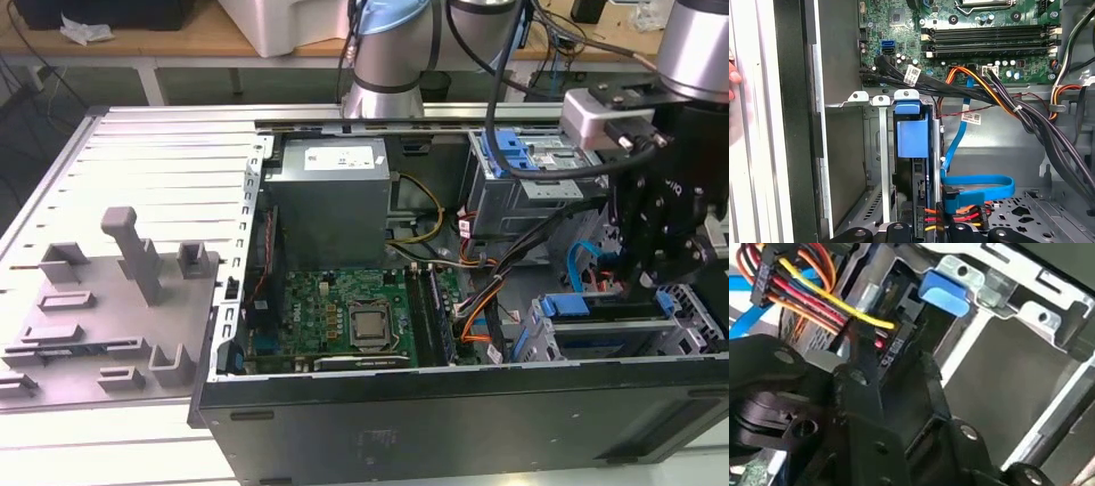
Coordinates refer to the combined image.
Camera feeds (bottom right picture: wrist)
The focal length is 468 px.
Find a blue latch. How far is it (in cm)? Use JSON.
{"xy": [942, 291], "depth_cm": 15.0}
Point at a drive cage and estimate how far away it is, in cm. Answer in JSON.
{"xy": [998, 284], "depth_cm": 15.7}
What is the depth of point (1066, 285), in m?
0.148
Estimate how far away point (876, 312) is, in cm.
16.6
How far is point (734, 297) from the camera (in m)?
0.305
